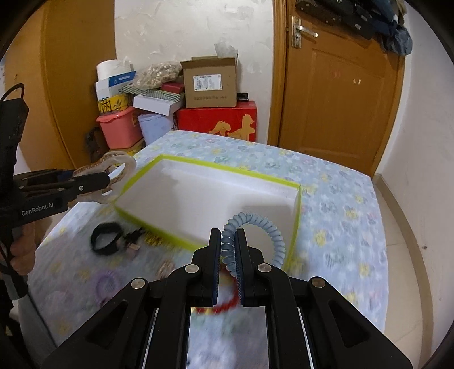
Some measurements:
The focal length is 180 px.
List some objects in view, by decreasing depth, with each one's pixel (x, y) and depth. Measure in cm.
1. red cardboard box: [239, 121], 80.4 cm
2. pink plastic bin: [121, 129], 74.0 cm
3. brown cardboard box: [209, 81], 68.6 cm
4. toilet paper roll: [105, 69], 57.5 cm
5. white box with green rim: [180, 199], 28.5 cm
6. black wristband: [112, 247], 20.3 cm
7. red beaded bracelet: [234, 301], 16.4 cm

